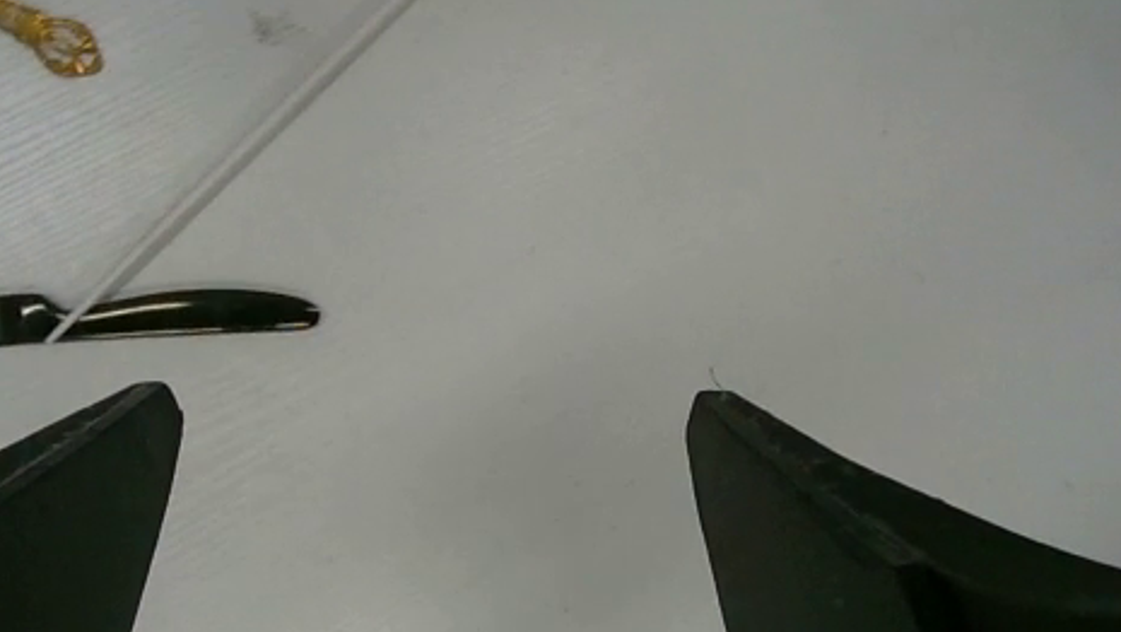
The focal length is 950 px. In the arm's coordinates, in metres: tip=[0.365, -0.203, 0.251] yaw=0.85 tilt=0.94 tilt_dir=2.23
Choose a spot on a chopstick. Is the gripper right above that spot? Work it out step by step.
Chopstick: pixel (273, 116)
Spot straight below the gripper: (309, 360)
Gap right in the picture ≈ -0.017 m
Gap up in the picture ≈ 0.093 m
Picture right, in the arm's axes = (cos(yaw), sin(yaw)) = (cos(0.85), sin(0.85)) = (0.660, 0.751)
Picture up, in the arm's axes = (-sin(yaw), cos(yaw)) = (-0.751, 0.660)
Move = gap right × picture right + gap up × picture up = -0.017 × (0.660, 0.751) + 0.093 × (-0.751, 0.660) = (-0.081, 0.049) m
Goal = tip + move = (0.365, -0.203) + (-0.081, 0.049) = (0.284, -0.154) m
Distance to move = √((-0.081)² + 0.049²) = 0.095 m
Lined up (within 0.02 m)? 0.095 ≥ 0.02, so no
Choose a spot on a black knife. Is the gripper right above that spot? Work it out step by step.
Black knife: pixel (22, 322)
Spot straight below the gripper: (309, 360)
Gap right in the picture ≈ -0.105 m
Gap up in the picture ≈ 0.014 m
Picture right, in the arm's axes = (cos(yaw), sin(yaw)) = (cos(0.85), sin(0.85)) = (0.660, 0.751)
Picture up, in the arm's axes = (-sin(yaw), cos(yaw)) = (-0.751, 0.660)
Move = gap right × picture right + gap up × picture up = -0.105 × (0.660, 0.751) + 0.014 × (-0.751, 0.660) = (-0.080, -0.070) m
Goal = tip + move = (0.365, -0.203) + (-0.080, -0.070) = (0.285, -0.273) m
Distance to move = √((-0.080)² + (-0.070)²) = 0.106 m
Lined up (within 0.02 m)? 0.106 ≥ 0.02, so no
